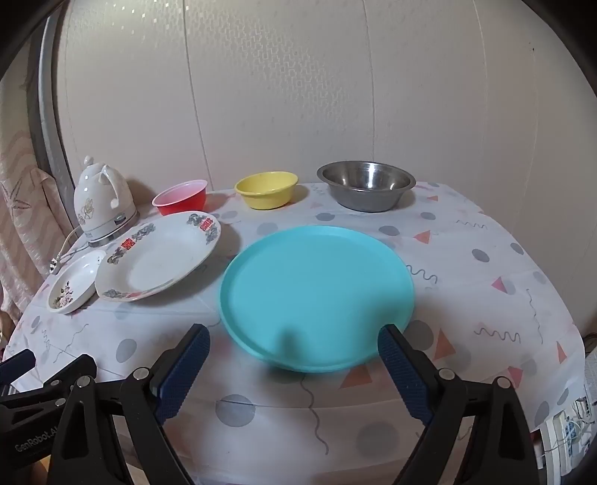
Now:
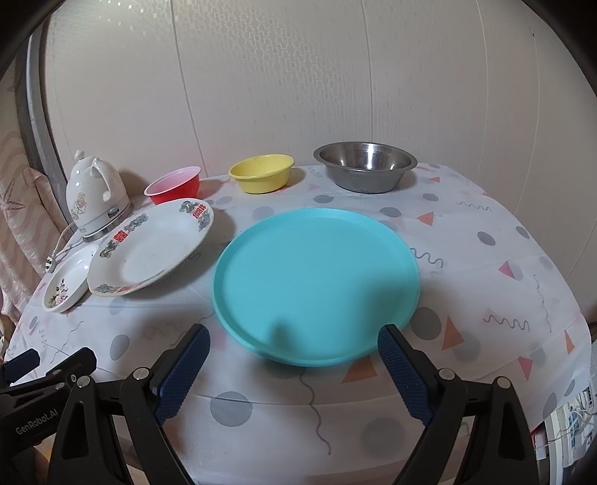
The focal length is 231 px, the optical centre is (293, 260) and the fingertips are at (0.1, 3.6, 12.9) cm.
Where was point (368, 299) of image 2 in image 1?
[366, 311]
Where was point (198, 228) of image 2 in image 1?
[205, 240]
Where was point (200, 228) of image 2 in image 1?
[208, 241]
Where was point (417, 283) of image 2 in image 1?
[412, 298]
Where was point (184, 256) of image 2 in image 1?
[192, 267]
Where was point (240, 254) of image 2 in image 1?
[246, 267]
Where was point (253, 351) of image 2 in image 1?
[258, 357]
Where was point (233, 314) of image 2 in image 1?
[238, 323]
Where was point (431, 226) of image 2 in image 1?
[427, 244]
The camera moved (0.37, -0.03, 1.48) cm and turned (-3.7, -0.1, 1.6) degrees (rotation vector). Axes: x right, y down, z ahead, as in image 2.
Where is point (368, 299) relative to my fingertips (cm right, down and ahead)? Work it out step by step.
Match in image 1: (366, 311)
Lens distortion: small
Corrected for the turn = (366, 311) rotated by (3.7, 0.1, -1.6) degrees = (367, 294)
Shift in y = 294 − 299 = -5 px, too small to triangulate
Depth ≈ 19.1 cm
Right of the camera ≈ 6.5 cm
Down from the camera ≈ 3.4 cm
Offset = (right, down, depth) − fingertips = (6.5, 3.4, 19.1) − (0.1, 3.6, 12.9) = (6.4, -0.2, 6.2) cm
Between the fingers? no
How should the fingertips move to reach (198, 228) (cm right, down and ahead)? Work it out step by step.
Match in image 1: (205, 240)
Lens distortion: small
Corrected for the turn = (205, 240) rotated by (3.7, 0.1, -1.6) degrees = (204, 227)
Shift in x = 204 − 198 = 6 px, too small to triangulate
Depth ≈ 27.0 cm
Right of the camera ≈ -12.0 cm
Down from the camera ≈ -4.0 cm
Offset = (right, down, depth) − fingertips = (-12.0, -4.0, 27.0) − (0.1, 3.6, 12.9) = (-12.1, -7.6, 14.1) cm
Between the fingers? no
